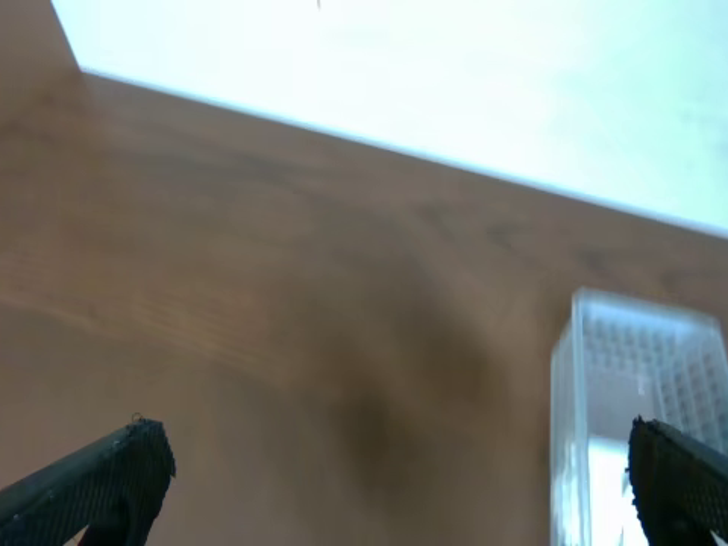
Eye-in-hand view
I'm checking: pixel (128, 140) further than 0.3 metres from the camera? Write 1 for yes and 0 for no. 1
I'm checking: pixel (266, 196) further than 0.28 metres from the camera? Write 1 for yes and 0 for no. 1
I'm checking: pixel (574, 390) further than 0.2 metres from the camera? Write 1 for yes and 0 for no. 1
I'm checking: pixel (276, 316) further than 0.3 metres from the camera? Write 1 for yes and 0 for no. 1
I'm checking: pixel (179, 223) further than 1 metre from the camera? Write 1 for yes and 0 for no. 0
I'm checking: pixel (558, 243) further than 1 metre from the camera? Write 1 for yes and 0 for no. 0
